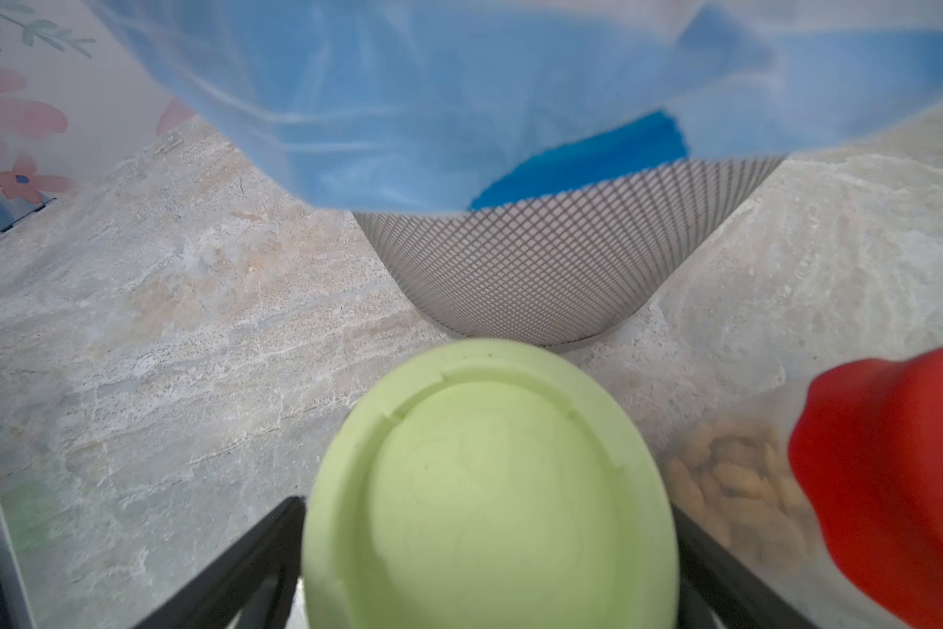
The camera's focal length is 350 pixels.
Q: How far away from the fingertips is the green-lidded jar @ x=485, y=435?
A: 2.7 cm
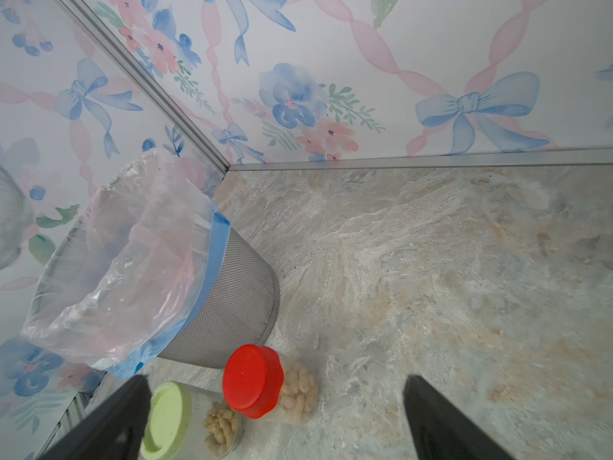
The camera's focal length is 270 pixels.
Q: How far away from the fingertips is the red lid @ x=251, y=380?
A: 22.7 cm
